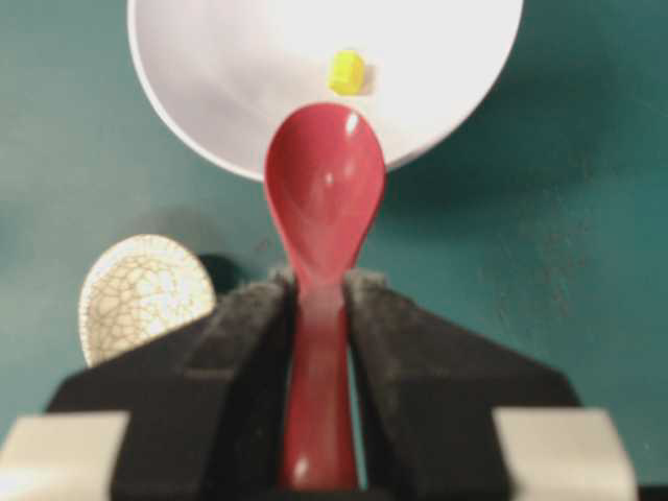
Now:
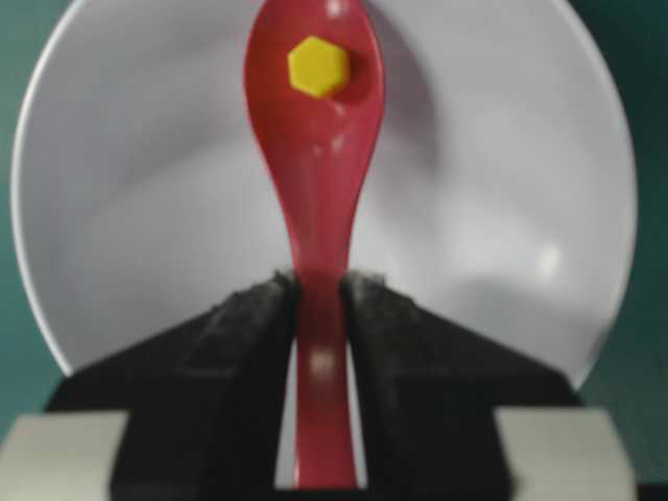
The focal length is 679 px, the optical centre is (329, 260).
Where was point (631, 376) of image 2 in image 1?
[560, 156]
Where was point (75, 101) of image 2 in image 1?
out of view
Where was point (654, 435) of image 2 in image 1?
[582, 198]
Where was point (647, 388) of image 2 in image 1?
[572, 164]
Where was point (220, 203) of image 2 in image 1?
[265, 46]
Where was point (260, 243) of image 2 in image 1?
[292, 72]
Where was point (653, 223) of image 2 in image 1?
[561, 51]
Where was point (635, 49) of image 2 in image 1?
out of view
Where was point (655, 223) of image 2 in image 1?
[563, 51]
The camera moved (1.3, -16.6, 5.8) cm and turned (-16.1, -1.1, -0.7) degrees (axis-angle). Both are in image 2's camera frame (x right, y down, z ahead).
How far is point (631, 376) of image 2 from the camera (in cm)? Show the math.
Match in image 1: (560, 156)
Lens distortion: small
With the camera's turn undone = (560, 156) rotated by (16.1, 1.1, 0.7) degrees = (599, -52)
Disparity in y = -52 - 376 = -428 px
Pixels from centre = -52 - 260 = -312 px
Depth = (focal length * move down - pixels from centre * move ahead) / disparity = (679 * (-16.6) - (-312) * 5.8) / (-428) = (-11271.4 - (-1809.6)) / (-428) = -9461.8 / (-428) = 22.1 cm
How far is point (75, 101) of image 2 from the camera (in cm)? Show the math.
Match in image 1: out of view, so can't triangulate
Depth by eye ≈ 18.3 cm
